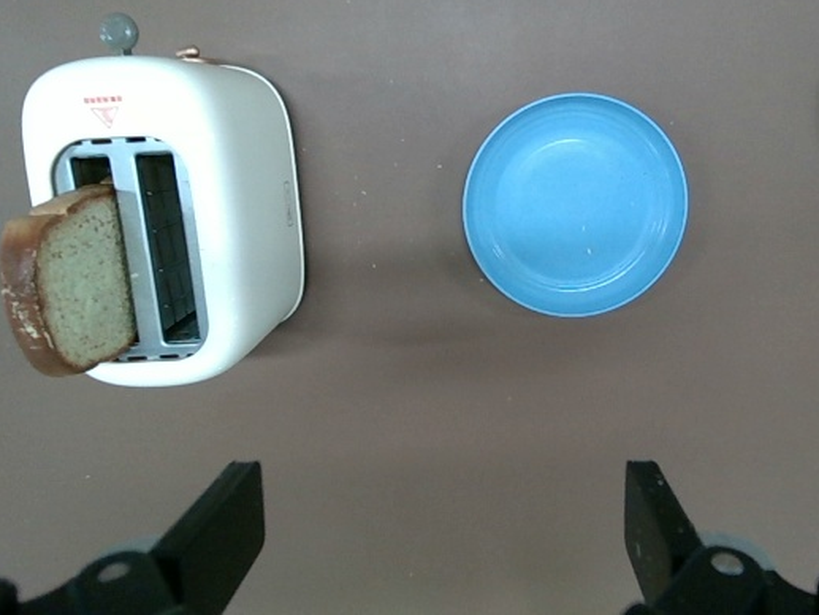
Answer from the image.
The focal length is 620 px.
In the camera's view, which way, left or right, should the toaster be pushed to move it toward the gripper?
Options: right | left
right
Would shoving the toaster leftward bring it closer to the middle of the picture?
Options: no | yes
no
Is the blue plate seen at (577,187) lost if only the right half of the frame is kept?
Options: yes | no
no
